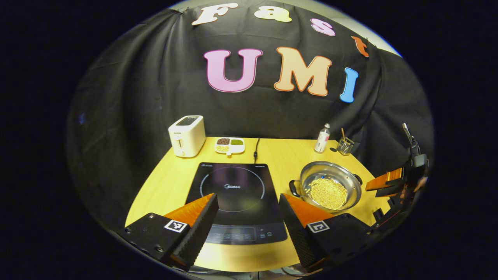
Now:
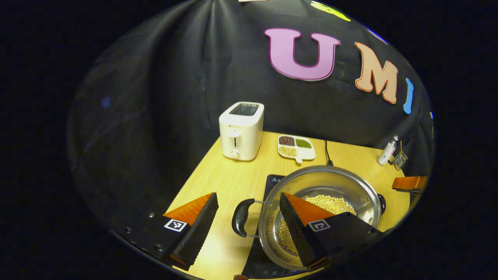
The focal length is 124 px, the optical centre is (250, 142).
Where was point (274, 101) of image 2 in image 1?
[212, 112]
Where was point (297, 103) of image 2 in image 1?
[230, 111]
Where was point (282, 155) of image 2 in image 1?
[217, 151]
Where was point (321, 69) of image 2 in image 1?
[245, 81]
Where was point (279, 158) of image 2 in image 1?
[215, 154]
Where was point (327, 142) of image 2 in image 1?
[260, 139]
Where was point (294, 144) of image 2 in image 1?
[228, 143]
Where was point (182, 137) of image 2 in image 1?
[147, 147]
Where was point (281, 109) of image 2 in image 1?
[218, 118]
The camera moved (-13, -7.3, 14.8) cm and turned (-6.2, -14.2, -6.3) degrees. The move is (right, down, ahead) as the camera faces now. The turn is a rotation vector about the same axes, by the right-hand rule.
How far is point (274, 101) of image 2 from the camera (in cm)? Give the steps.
Same point in image 1: (212, 112)
Lens distortion: too large to triangulate
Depth by eye ≈ 51.8 cm
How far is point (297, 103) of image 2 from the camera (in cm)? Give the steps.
Same point in image 1: (230, 111)
Lens distortion: too large to triangulate
Depth by eye ≈ 48.8 cm
